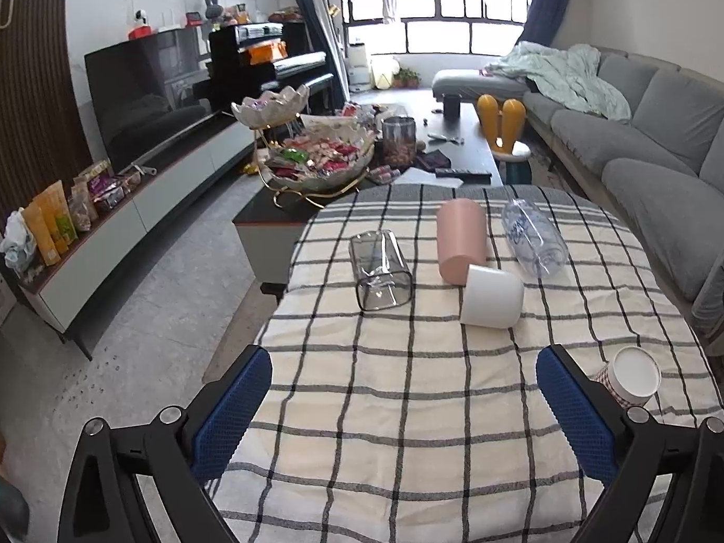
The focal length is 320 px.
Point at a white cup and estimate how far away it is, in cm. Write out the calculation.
Position in the image: (493, 296)
Endpoints: (488, 327), (497, 269)
Span in the image = sqrt((497 - 488)^2 + (327 - 269)^2) = 59 px
Actual span: about 6.4 cm
Distance = focal length * actual span / span in the image = 320 * 6.4 / 59 = 34.7 cm
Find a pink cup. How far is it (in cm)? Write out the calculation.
Position in the image: (461, 218)
Endpoints: (437, 242), (486, 242)
Span in the image = 486 - 437 = 49 px
Actual span: about 6.4 cm
Distance = focal length * actual span / span in the image = 320 * 6.4 / 49 = 41.8 cm
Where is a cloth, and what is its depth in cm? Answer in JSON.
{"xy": [565, 77], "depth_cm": 188.3}
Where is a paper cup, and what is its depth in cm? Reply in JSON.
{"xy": [630, 376], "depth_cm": 19.7}
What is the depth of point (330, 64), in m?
2.886
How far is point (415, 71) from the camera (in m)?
4.187
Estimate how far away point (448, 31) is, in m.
3.724
